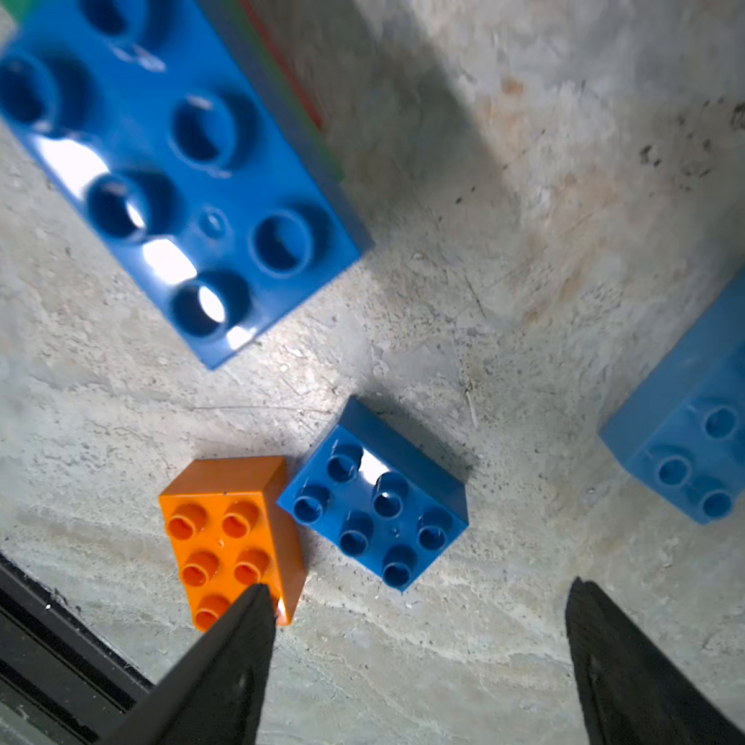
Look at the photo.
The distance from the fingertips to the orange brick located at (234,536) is 0.058 metres.
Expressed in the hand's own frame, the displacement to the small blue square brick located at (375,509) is 0.010 metres to the left, 0.002 metres up and 0.027 metres forward.
